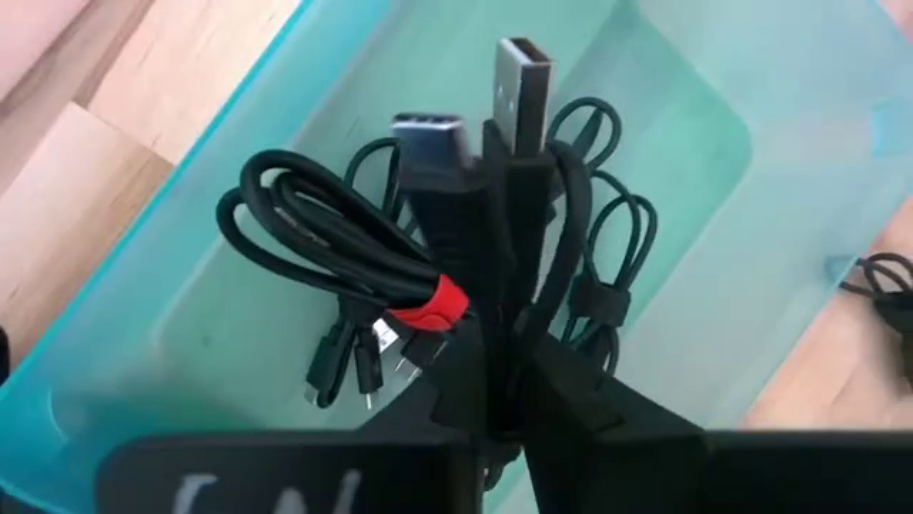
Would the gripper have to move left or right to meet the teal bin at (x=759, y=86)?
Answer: Right!
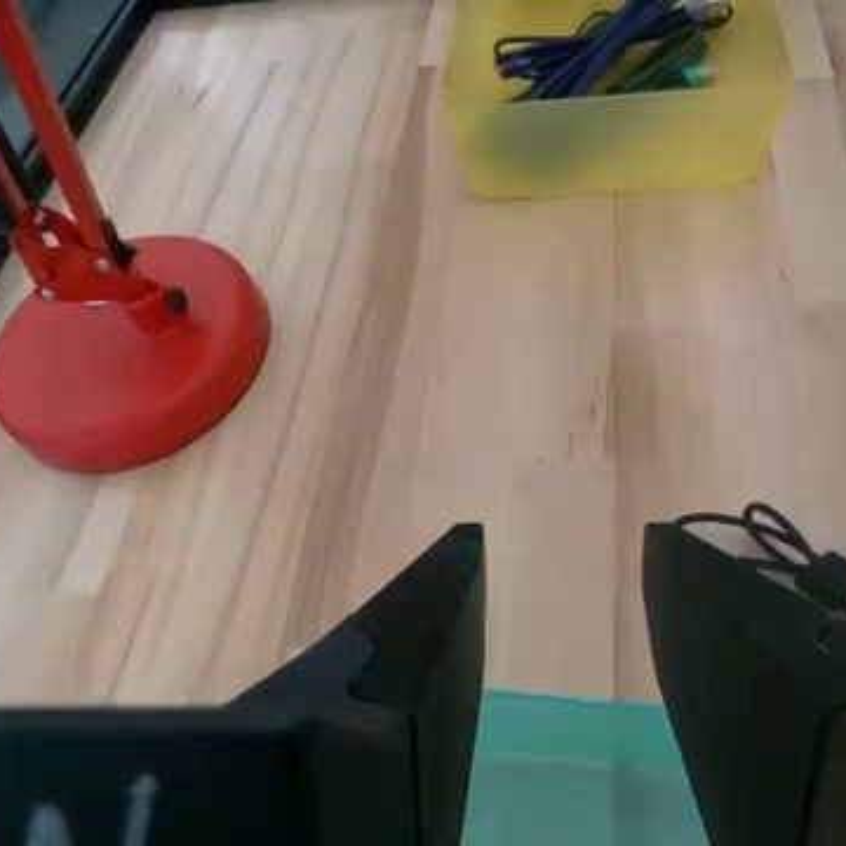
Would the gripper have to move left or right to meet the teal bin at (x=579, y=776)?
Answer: Right!
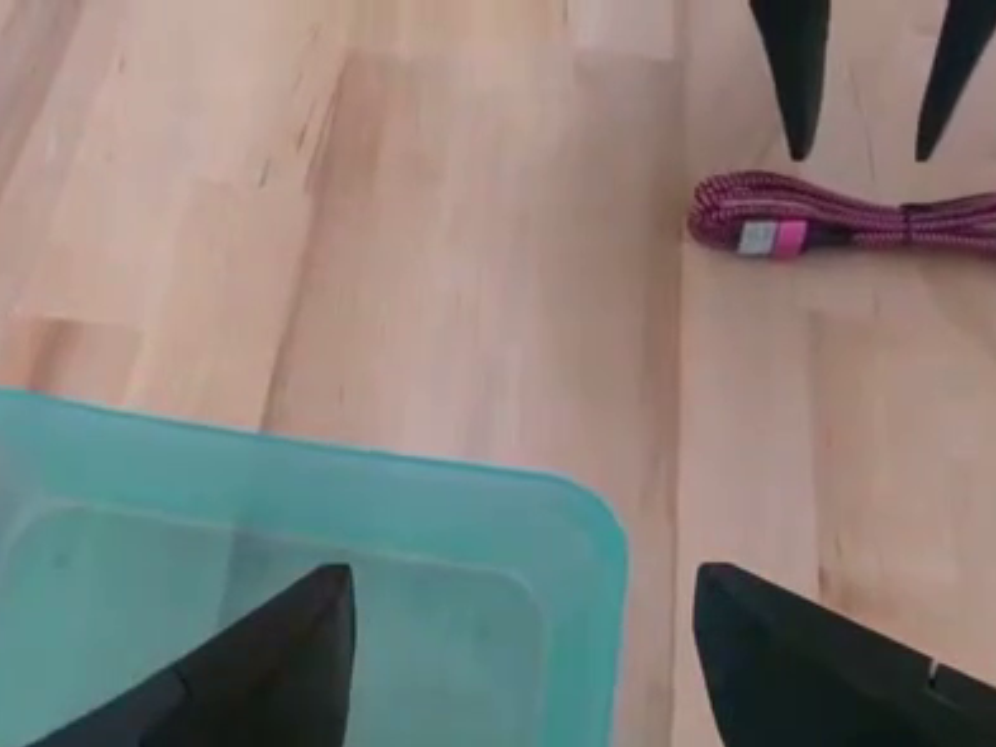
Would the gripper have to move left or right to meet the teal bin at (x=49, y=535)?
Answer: Left!
